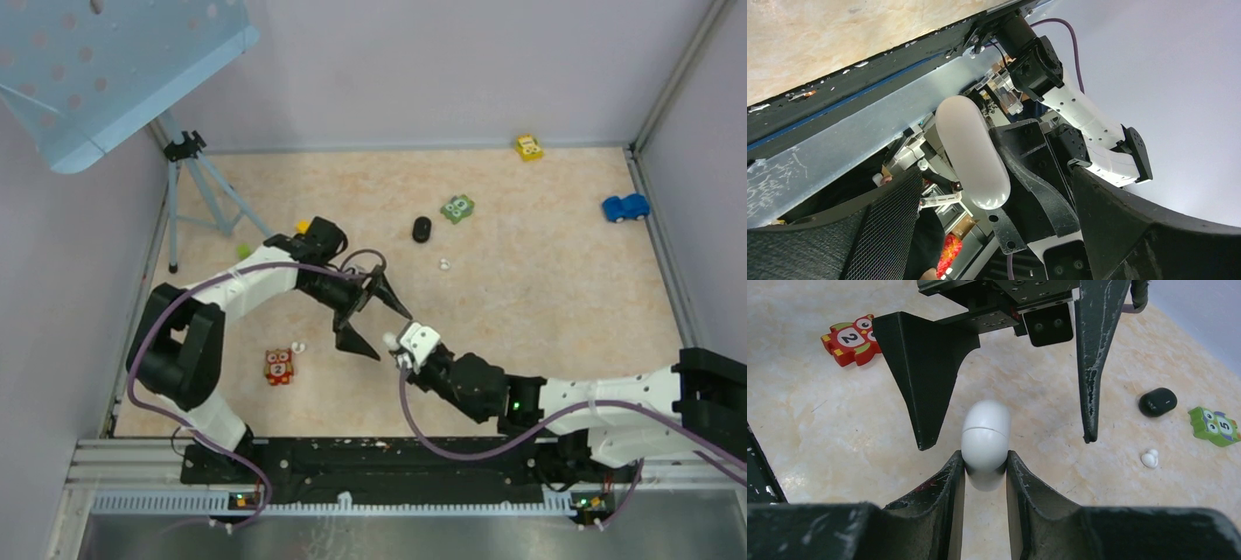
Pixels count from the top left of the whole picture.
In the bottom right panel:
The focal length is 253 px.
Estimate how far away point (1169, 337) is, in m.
0.500
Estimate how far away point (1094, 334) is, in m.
0.102
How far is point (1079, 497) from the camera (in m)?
0.293
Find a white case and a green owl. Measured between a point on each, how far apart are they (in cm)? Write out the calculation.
White case: at (985, 432), depth: about 11.8 cm
Green owl: at (1212, 426), depth: about 38.0 cm
Gap in the image plane: about 33.7 cm
Depth gap = 38.0 - 11.8 = 26.2 cm
Distance = sqrt(gap in the image plane^2 + depth gap^2) = sqrt(33.7^2 + 26.2^2) = 42.7 cm
